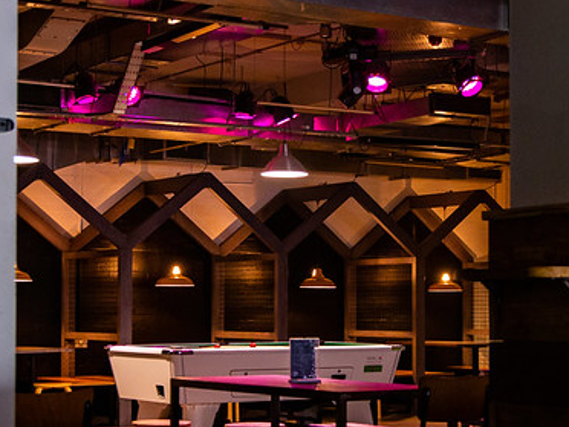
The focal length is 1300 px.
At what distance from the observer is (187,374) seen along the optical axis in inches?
405

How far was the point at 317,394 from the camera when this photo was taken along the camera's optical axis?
263 inches

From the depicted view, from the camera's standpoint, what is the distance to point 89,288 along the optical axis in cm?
1461

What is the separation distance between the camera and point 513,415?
5.63 m

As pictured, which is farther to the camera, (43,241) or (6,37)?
(43,241)

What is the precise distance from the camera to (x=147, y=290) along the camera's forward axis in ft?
49.2

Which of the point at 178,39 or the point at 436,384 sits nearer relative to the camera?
the point at 436,384

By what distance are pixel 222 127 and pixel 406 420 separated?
479 centimetres

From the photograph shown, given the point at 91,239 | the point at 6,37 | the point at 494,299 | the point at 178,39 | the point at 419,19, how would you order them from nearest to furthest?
the point at 6,37 → the point at 494,299 → the point at 419,19 → the point at 178,39 → the point at 91,239

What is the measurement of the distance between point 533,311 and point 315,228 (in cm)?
980

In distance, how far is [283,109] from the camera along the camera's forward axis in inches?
491

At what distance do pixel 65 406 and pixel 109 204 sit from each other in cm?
879

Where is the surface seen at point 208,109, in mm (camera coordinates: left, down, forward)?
(680, -933, 11655)

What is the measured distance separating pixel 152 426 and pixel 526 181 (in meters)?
4.05

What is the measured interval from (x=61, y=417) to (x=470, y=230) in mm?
11137

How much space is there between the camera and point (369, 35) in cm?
933

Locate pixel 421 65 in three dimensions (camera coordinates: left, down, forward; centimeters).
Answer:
(-124, -135, 1181)

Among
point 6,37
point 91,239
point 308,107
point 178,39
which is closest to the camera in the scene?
point 6,37

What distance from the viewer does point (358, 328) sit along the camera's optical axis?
633 inches

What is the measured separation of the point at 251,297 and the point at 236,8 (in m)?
8.79

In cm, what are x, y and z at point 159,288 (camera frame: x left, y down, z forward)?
(146, 88, 1518)

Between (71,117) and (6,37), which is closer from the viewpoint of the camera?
(6,37)

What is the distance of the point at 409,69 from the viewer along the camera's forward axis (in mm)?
11880
